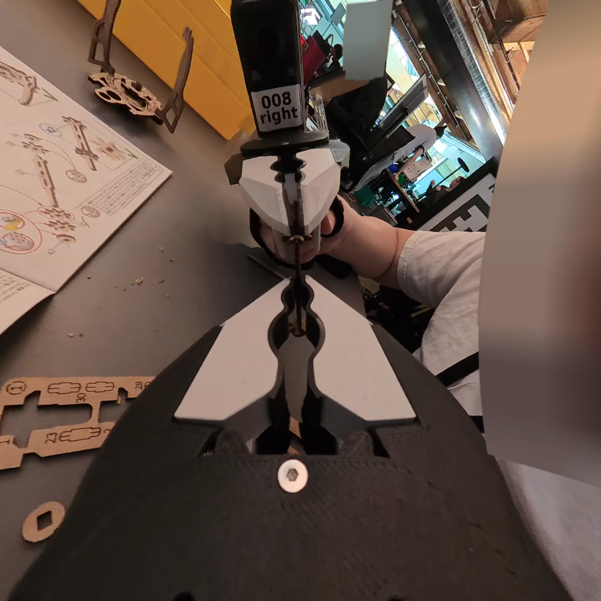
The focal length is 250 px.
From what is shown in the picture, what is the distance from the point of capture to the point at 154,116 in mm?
231

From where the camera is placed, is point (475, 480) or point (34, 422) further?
point (34, 422)

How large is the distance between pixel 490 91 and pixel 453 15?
1.412m

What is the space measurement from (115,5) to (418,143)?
3793mm

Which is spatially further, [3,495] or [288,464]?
[3,495]

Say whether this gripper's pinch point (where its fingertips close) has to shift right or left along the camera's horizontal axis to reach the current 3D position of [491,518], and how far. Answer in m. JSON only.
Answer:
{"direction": "right", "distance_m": 0.037}

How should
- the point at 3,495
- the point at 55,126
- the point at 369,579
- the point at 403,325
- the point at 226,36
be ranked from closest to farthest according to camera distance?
1. the point at 369,579
2. the point at 3,495
3. the point at 55,126
4. the point at 226,36
5. the point at 403,325

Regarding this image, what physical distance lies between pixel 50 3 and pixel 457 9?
6.592m

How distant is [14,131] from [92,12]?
25.3cm

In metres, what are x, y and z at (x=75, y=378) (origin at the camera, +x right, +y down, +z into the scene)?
(-0.094, 0.033, 0.105)

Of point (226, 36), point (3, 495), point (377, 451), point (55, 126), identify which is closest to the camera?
point (377, 451)

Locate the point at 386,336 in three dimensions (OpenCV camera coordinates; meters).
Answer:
(0.031, 0.013, 0.091)

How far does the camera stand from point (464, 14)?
424.6cm

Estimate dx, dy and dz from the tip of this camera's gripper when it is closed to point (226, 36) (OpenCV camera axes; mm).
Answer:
(-80, -270, 119)

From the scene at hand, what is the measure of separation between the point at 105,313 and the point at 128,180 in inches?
4.47

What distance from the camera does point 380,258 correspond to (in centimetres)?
41.5

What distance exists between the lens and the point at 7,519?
0.079 metres

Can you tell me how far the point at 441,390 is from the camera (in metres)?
0.071

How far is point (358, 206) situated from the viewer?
4.750 m

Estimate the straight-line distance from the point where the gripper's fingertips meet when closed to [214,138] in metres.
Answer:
0.285

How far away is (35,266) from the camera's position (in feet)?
0.383

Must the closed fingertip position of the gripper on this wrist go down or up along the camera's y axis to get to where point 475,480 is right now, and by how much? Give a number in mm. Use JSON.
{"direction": "down", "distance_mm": 52}

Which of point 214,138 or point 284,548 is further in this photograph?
point 214,138

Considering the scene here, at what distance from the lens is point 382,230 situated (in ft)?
1.340

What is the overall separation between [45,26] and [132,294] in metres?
0.264

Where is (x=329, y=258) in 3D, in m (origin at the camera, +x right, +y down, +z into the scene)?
(0.042, -0.061, 0.370)

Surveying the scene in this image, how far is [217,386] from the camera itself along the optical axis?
7.3 centimetres
